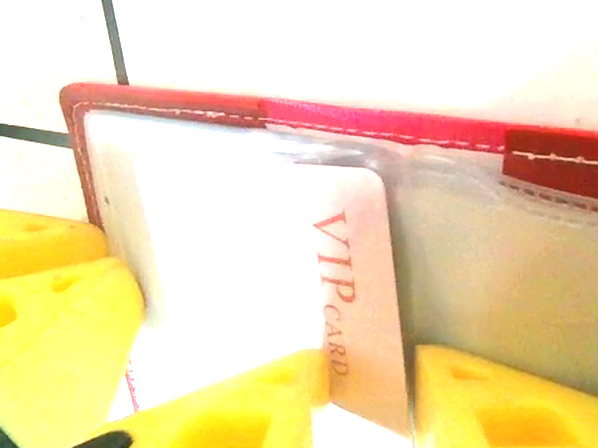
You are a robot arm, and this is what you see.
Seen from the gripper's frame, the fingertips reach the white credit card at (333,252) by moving one centimetre to the left, two centimetres up and zero centimetres forward.
